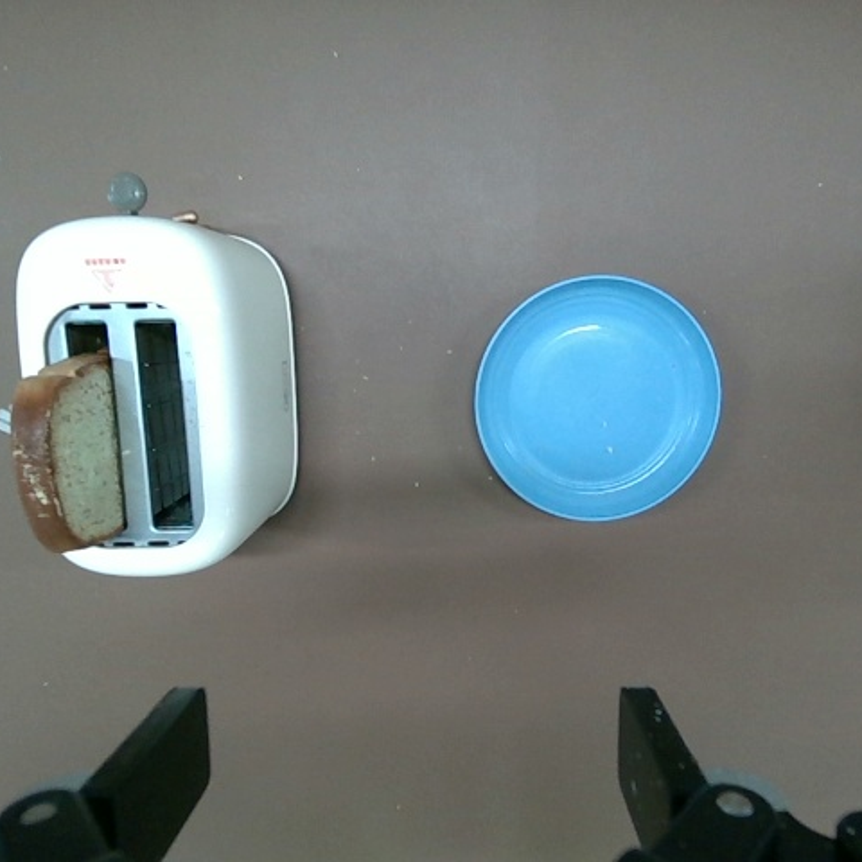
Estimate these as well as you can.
Query: In the camera's view, which direction should the gripper travel to get farther from the toaster, right or left?
Result: Right
Query: A hand reaching in from which edge of the photo is more likely to knock the toaster, right or left?
Result: Left
